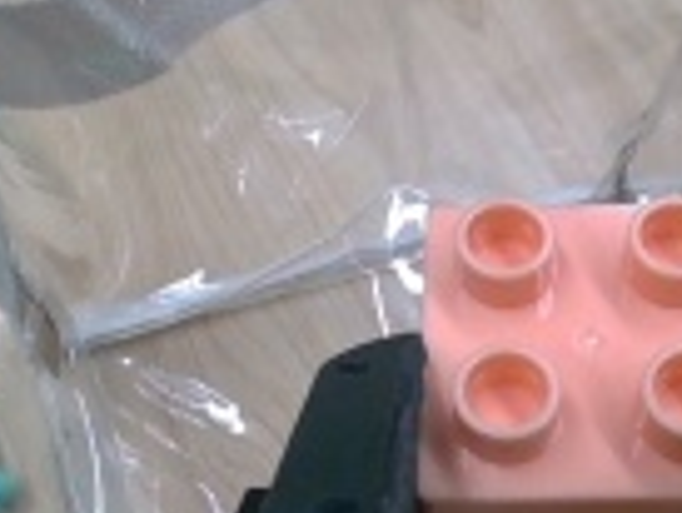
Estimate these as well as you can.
**How far away from the viewer does the salmon-pink four-stud brick at (594, 385) sit?
1) 98 mm 2) 191 mm**
1

**Along the viewing direction, how far away is the point at (62, 356)?
1) 329 mm 2) 590 mm**
1

**ok so the point at (166, 141) and the point at (112, 7), which one is further away from the camera in this shot
1) the point at (112, 7) 2) the point at (166, 141)**
2

**Is the point at (301, 62) at less than 200 mm from the camera?
1) Yes 2) No**
2

**Estimate the true distance between the point at (505, 32) and the salmon-pink four-stud brick at (594, 385).
1) 166 mm 2) 333 mm**
2

**how far apart the point at (166, 141) and the point at (574, 122)
1) 1482 mm 2) 143 mm 3) 312 mm 4) 680 mm**
2

**The point at (301, 62) and the point at (112, 7): distance?
1) 120 mm 2) 67 mm 3) 215 mm 4) 37 mm**
3

**Which one is less deep in the scene, the point at (186, 316) or the point at (505, 32)?
1) the point at (186, 316) 2) the point at (505, 32)**
1

